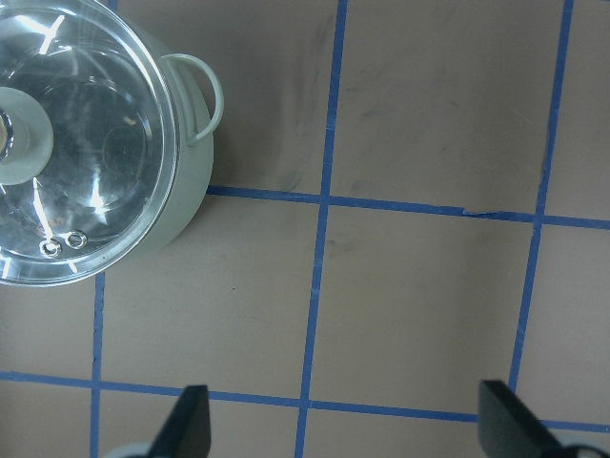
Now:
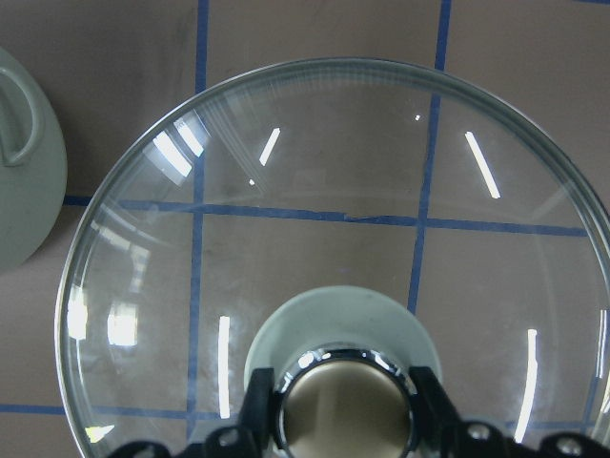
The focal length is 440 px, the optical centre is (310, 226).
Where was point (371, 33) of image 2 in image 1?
[496, 38]
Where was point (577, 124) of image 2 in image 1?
out of view
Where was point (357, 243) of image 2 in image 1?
[476, 237]
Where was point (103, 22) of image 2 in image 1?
[250, 26]
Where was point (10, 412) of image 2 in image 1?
[133, 391]
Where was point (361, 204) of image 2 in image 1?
[483, 199]
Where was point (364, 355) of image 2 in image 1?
moved
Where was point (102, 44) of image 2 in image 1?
[248, 46]
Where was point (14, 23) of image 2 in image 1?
[170, 26]
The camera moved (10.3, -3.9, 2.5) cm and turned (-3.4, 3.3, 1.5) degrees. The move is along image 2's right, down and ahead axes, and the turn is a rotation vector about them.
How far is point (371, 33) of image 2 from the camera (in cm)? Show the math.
Same point in image 1: (496, 38)
Lens distortion: small
With the camera's turn undone = (496, 38) rotated by (3.4, -3.3, -1.5) degrees = (466, 6)
Disparity in x = 466 - 371 = 95 px
Pixels from centre = 466 - 310 = 156 px
Depth = (focal length × move right - pixels from centre × move ahead) / disparity = (440 × 10.3 - 156 × 2.5) / 95 = (4532 - 390) / 95 = 4142 / 95 = 43.6 cm
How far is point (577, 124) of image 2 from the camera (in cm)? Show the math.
Same point in image 1: out of view, so can't triangulate
Depth ≈ 45.9 cm
